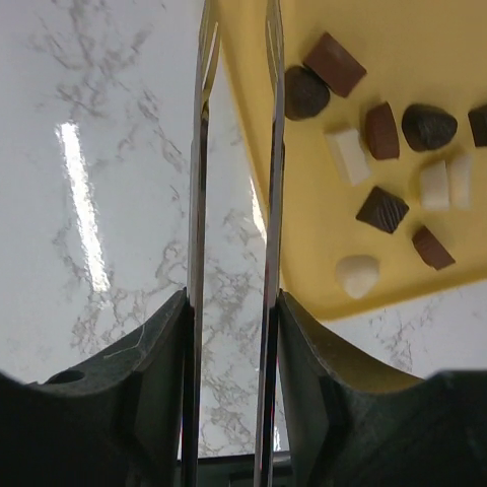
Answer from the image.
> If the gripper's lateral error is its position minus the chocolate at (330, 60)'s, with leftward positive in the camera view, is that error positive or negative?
Positive
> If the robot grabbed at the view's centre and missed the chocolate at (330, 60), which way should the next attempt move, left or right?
Right
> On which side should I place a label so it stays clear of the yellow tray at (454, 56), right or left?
Left
